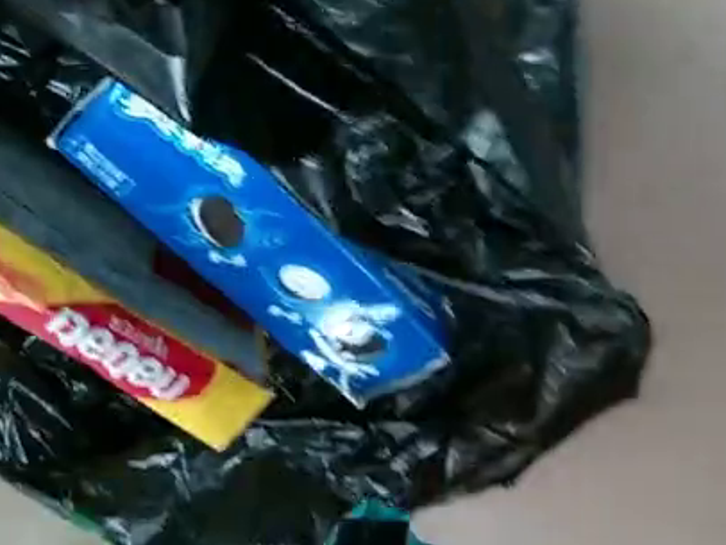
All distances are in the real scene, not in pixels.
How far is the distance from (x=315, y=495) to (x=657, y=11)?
0.294 meters

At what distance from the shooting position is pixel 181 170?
0.260 metres

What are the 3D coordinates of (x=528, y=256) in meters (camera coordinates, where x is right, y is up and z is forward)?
(0.059, 0.006, 0.245)

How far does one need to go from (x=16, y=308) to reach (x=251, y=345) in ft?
0.302

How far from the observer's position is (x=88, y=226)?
0.894 ft

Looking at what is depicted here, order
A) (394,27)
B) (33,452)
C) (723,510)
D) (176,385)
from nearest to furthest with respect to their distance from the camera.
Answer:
(394,27), (176,385), (33,452), (723,510)

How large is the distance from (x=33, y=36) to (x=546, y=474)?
1.244 ft

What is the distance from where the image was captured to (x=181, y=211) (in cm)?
27.0

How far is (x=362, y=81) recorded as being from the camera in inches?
8.45

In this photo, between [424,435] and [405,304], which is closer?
[405,304]

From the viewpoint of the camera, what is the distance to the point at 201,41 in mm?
200

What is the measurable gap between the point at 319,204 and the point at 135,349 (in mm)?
97

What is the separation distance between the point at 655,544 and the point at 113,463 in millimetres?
397

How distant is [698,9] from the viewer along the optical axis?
0.950 feet

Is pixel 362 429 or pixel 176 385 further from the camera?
pixel 362 429

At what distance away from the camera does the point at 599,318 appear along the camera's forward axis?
29.4cm

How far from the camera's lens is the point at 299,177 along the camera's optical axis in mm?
215

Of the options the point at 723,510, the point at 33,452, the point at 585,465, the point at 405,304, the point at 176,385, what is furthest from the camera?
the point at 723,510

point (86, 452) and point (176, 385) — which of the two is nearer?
point (176, 385)

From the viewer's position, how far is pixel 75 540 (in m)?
0.473

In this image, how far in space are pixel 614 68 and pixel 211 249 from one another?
188mm

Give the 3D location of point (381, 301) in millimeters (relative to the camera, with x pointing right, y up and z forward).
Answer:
(8, -13, 296)

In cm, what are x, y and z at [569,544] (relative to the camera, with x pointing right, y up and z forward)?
(15.6, -20.5, 49.9)
